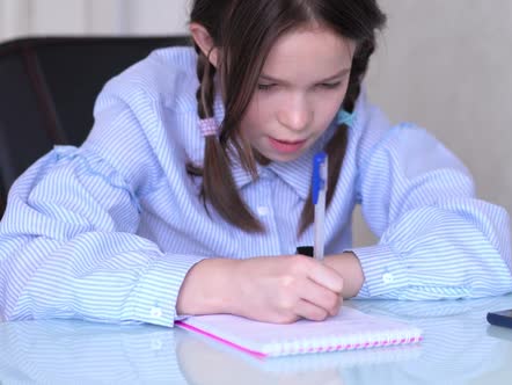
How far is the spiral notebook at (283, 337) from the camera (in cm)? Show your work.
Opposite edges: (176, 323), (422, 335)
Actual span ≈ 20.0 cm
Apparent span = √((422 - 176)² + (335 - 323)²) = 246 px
Focal length ≈ 1830 px
Depth = focal length × actual span / apparent span = 1830 × 20.0 / 246 = 148.8 cm
